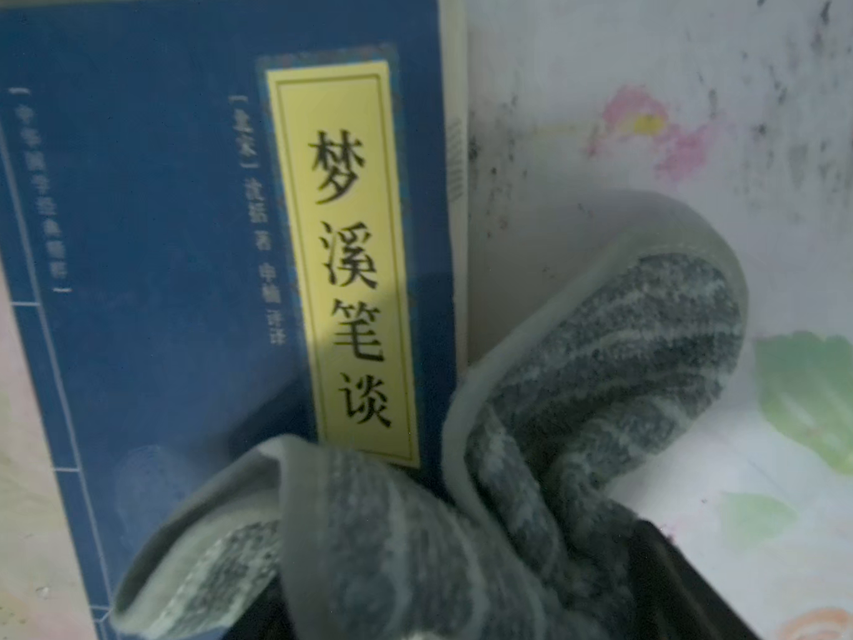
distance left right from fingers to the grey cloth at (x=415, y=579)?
0.013 meters to the left.
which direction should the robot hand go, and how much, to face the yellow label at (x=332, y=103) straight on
0.034 meters to the left; 0.081 meters up.
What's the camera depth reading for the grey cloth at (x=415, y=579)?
0.068 meters.
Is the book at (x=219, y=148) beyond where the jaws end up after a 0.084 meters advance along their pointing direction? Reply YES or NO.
NO.
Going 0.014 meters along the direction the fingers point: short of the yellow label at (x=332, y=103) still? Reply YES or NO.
YES.
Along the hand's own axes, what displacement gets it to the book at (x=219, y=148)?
0.063 meters to the left; 0.072 meters up; 0.039 meters forward.
